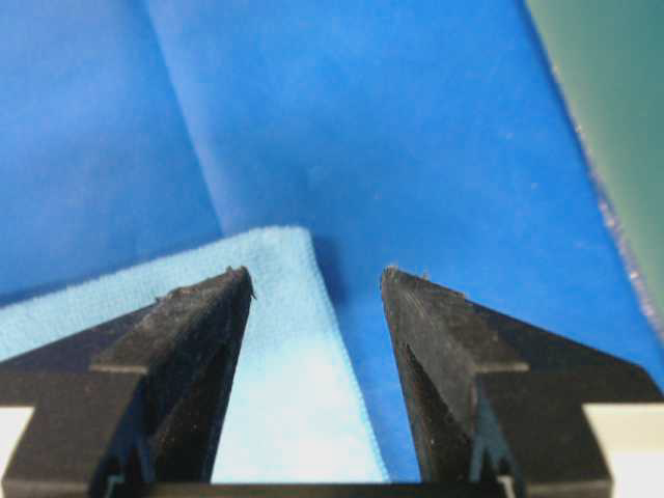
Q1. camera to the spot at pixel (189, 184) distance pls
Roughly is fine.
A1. 25 cm.

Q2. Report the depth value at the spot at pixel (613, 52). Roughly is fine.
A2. 27 cm.

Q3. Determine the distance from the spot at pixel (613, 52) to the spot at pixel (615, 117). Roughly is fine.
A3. 3 cm.

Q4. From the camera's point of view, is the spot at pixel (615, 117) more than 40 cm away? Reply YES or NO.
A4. NO.

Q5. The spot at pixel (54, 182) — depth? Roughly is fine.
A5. 25 cm.

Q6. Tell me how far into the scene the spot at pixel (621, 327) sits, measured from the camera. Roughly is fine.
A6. 25 cm.

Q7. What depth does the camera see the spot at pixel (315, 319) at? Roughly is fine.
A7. 24 cm.

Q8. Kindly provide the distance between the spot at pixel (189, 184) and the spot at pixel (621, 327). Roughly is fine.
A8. 17 cm.

